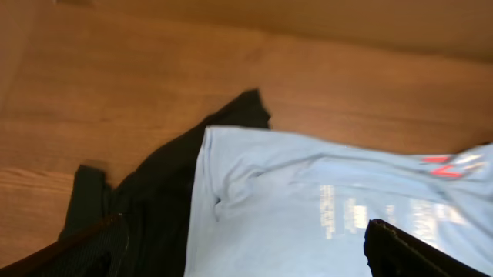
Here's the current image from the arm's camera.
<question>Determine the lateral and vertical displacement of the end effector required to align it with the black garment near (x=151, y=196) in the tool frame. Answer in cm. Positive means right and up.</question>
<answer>(-17.8, -22.6)</answer>
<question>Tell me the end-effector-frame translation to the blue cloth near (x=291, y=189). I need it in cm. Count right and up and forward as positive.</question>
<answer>(+8.6, -23.2, +32.6)</answer>
